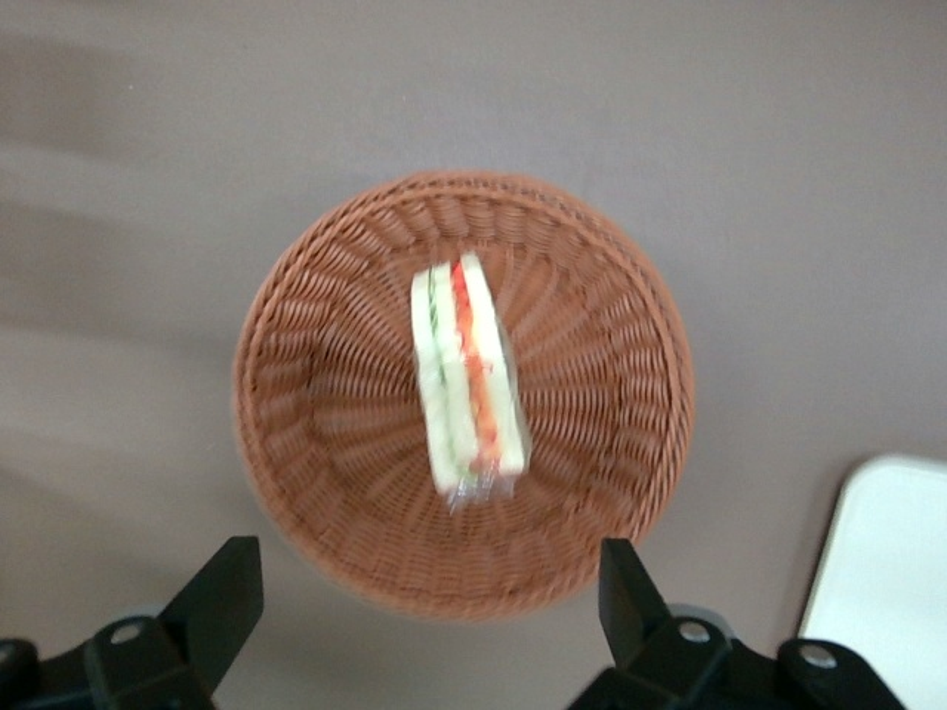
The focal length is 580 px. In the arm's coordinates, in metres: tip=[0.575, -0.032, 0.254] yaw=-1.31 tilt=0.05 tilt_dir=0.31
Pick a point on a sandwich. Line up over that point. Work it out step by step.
Sandwich: pixel (469, 382)
Where the gripper would land: (453, 433)
Gap right in the picture: about 0.009 m
Gap up in the picture: about 0.025 m
Picture right, in the arm's axes = (cos(yaw), sin(yaw)) = (cos(-1.31), sin(-1.31)) = (0.258, -0.966)
Picture up, in the arm's axes = (-sin(yaw), cos(yaw)) = (0.966, 0.258)
Move = gap right * picture right + gap up * picture up = 0.009 * (0.258, -0.966) + 0.025 * (0.966, 0.258) = (0.026, -0.002) m
Goal = tip + move = (0.575, -0.032) + (0.026, -0.002) = (0.601, -0.034) m
Length of the move = sqrt(0.026^2 + (-0.002)^2) = 0.026 m
Already lined up (within 0.02 m)? 0.026 >= 0.02, so no
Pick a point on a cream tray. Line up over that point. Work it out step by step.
Cream tray: pixel (891, 593)
Where the gripper would land: (453, 433)
Gap right in the picture: about 0.330 m
Gap up in the picture: about -0.160 m
Picture right, in the arm's axes = (cos(yaw), sin(yaw)) = (cos(-1.31), sin(-1.31)) = (0.258, -0.966)
Picture up, in the arm's axes = (-sin(yaw), cos(yaw)) = (0.966, 0.258)
Move = gap right * picture right + gap up * picture up = 0.330 * (0.258, -0.966) + (-0.160) * (0.966, 0.258) = (-0.069, -0.360) m
Goal = tip + move = (0.575, -0.032) + (-0.069, -0.360) = (0.506, -0.392) m
Length of the move = sqrt((-0.069)^2 + (-0.360)^2) = 0.367 m
Already lined up (within 0.02 m)? 0.367 >= 0.02, so no
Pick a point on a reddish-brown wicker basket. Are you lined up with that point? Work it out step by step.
Reddish-brown wicker basket: pixel (329, 416)
Where the gripper would land: (453, 433)
Gap right in the picture: about -0.093 m
Gap up in the picture: about -0.014 m (as if seen from straight overhead; perspective puts the point's pixel above the landing spot)
Picture right, in the arm's axes = (cos(yaw), sin(yaw)) = (cos(-1.31), sin(-1.31)) = (0.258, -0.966)
Picture up, in the arm's axes = (-sin(yaw), cos(yaw)) = (0.966, 0.258)
Move = gap right * picture right + gap up * picture up = -0.093 * (0.258, -0.966) + (-0.014) * (0.966, 0.258) = (-0.038, 0.086) m
Goal = tip + move = (0.575, -0.032) + (-0.038, 0.086) = (0.537, 0.054) m
Length of the move = sqrt((-0.038)^2 + 0.086^2) = 0.094 m
Lined up (within 0.02 m)? 0.094 >= 0.02, so no
